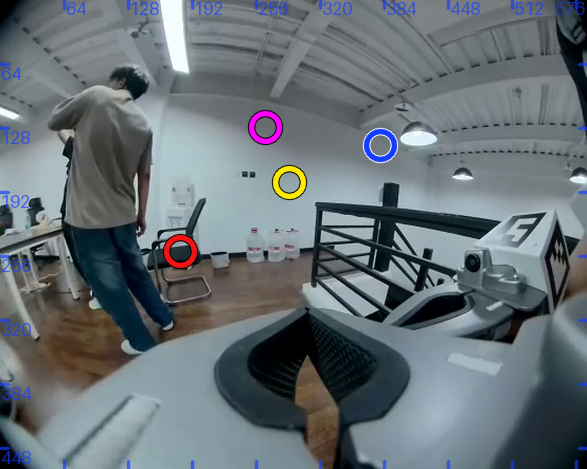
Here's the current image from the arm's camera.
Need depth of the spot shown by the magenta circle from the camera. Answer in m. about 2.14 m
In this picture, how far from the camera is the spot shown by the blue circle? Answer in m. about 2.94 m
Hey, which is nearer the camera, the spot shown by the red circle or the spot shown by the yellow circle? the spot shown by the red circle
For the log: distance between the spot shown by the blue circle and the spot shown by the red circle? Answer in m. about 3.96 m
